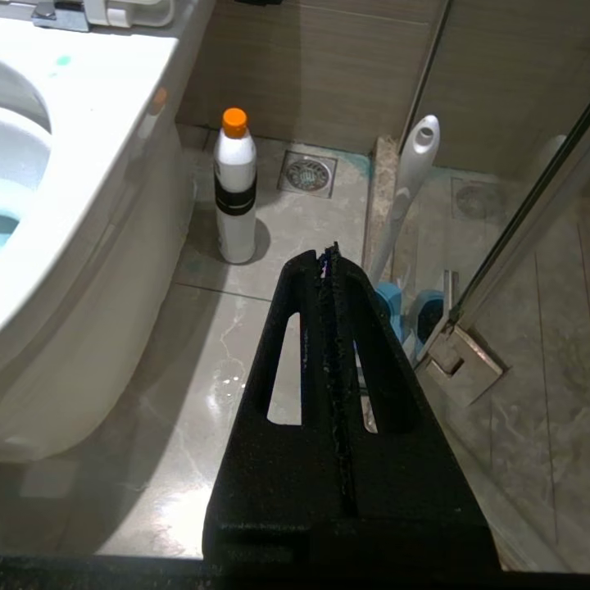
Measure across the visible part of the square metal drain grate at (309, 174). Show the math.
True size ≈ 9.8 cm
Opposite edges: (281, 169), (332, 178)
Size in the image = √((332 - 281)² + (178 - 169)²) = 52 px
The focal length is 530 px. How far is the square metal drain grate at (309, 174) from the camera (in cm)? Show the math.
Distance from the camera = focal length · true size / size in the image = 530 · 9.8 / 52 = 99.9 cm
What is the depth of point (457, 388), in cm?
49.1
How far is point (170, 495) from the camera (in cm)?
69.3
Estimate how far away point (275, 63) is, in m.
0.89
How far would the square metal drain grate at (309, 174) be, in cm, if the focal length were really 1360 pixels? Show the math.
Distance from the camera = focal length · true size / size in the image = 1360 · 9.8 / 52 = 256.3 cm
